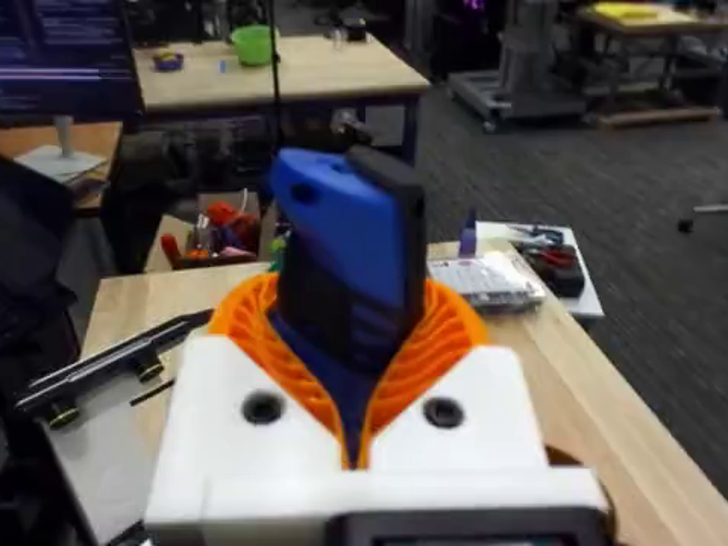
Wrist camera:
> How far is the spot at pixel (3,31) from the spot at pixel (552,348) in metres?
about 1.44 meters
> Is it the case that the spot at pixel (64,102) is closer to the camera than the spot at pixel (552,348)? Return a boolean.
false
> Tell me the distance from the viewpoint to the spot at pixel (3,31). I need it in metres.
about 1.31 meters
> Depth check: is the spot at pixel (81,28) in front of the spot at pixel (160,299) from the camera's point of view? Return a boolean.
false
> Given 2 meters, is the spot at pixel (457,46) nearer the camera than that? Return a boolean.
false
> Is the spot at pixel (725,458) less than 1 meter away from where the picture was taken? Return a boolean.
false
